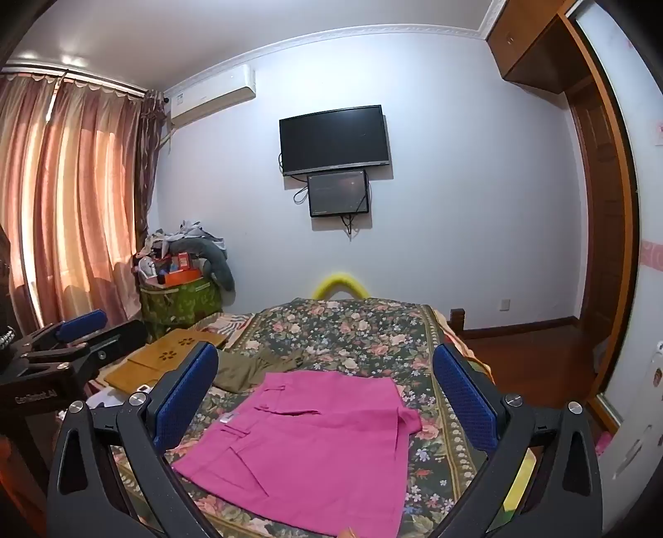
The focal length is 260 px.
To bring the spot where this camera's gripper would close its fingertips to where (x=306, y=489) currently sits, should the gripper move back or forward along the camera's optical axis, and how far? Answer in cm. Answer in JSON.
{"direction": "forward", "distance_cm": 10.2}

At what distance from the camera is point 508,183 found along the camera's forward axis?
1.40 meters

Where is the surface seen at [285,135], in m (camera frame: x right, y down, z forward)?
(-0.273, -0.981, 1.602)

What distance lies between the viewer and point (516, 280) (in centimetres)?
153.2

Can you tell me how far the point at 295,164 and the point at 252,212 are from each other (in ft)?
1.62

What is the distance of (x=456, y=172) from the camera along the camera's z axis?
1.48 metres

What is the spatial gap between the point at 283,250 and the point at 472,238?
4.484ft

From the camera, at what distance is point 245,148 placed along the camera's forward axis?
5.756ft

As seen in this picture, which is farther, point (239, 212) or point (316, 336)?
point (239, 212)

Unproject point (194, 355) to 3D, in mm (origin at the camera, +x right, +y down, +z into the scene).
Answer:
(-56, 35, 98)

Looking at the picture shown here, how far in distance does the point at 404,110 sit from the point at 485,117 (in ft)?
2.05

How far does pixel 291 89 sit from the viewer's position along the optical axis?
61.98 inches

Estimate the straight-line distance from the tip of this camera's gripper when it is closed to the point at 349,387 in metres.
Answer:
0.49

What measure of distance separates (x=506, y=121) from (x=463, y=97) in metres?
0.38

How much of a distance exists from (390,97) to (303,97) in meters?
0.64

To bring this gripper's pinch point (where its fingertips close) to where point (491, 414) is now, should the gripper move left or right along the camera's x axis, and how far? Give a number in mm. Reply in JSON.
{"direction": "right", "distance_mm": 56}

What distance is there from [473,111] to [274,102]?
4.911 ft

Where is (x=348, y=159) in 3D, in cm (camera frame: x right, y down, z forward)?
(15.8, -75.1, 155.4)

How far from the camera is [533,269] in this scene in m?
1.48

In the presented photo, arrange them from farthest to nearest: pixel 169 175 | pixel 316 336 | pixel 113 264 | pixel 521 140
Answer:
pixel 169 175, pixel 113 264, pixel 521 140, pixel 316 336

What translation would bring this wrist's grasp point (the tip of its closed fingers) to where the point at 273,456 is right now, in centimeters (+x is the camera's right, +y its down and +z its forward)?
(-7.2, 21.9, 16.0)

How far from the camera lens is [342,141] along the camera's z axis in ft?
5.03

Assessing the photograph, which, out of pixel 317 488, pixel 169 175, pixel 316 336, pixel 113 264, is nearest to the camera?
pixel 317 488

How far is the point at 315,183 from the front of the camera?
64.19 inches

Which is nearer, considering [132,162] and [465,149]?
[465,149]

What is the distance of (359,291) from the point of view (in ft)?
5.83

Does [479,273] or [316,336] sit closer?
[316,336]
